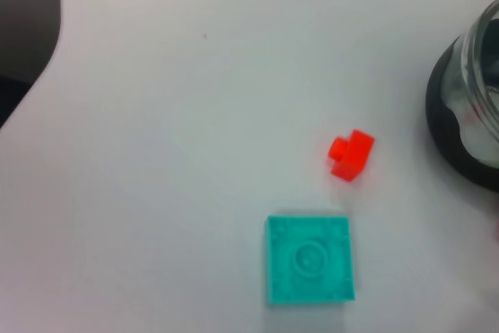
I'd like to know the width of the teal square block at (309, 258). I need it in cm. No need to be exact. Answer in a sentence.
Edge to edge, the teal square block at (309, 258) spans 3 cm.
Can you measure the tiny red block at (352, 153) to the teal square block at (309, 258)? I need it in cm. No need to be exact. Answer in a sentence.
Between the tiny red block at (352, 153) and the teal square block at (309, 258), the distance is 4 cm.
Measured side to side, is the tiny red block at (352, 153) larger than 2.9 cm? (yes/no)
No
